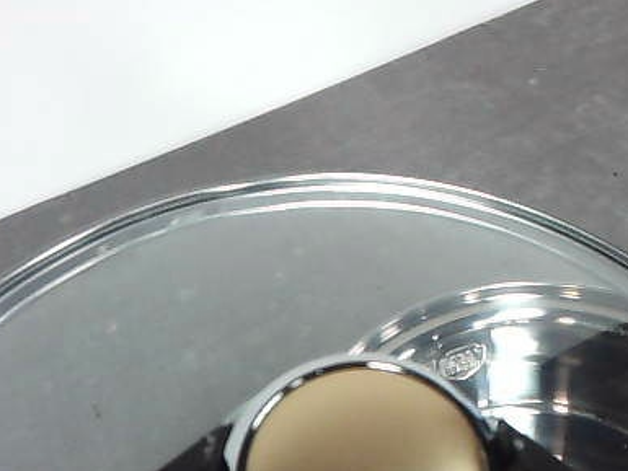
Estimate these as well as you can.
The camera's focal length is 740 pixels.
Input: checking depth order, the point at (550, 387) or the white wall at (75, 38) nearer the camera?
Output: The point at (550, 387)
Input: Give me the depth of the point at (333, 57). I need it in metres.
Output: Approximately 0.799 metres
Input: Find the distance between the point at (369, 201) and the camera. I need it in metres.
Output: Approximately 0.202 metres
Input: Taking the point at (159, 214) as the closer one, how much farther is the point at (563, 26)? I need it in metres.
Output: Approximately 0.622 metres
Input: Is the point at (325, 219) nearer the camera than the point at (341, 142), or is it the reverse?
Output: The point at (325, 219)
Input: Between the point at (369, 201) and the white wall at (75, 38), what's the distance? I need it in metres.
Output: Approximately 0.561 metres
